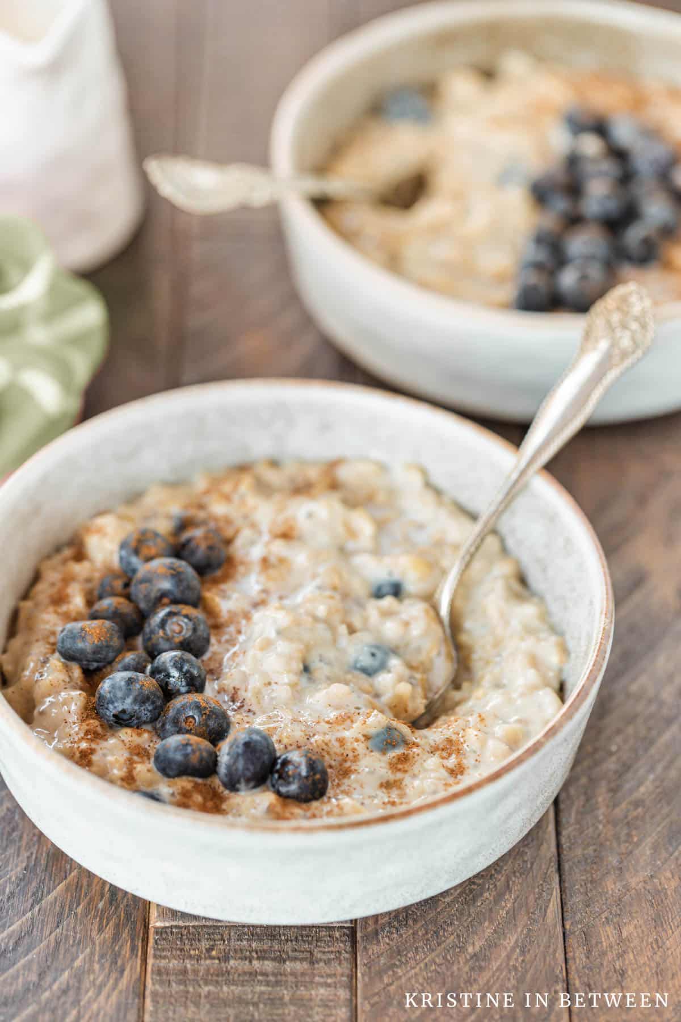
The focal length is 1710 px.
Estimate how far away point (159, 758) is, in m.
0.36
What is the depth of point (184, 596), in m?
0.40
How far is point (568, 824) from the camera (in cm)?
40.3
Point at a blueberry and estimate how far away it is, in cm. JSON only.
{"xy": [194, 719], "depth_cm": 37.1}
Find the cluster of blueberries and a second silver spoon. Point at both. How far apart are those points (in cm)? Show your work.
Cluster of blueberries: at (176, 669), depth ≈ 38.2 cm
Second silver spoon: at (557, 427), depth ≈ 41.8 cm
Gap in the image plane ≈ 10.5 cm
Depth gap = 41.8 - 38.2 = 3.6 cm
Straight-line distance = √(gap in the image plane² + depth gap²) = √(10.5² + 3.6²) = 11.1 cm
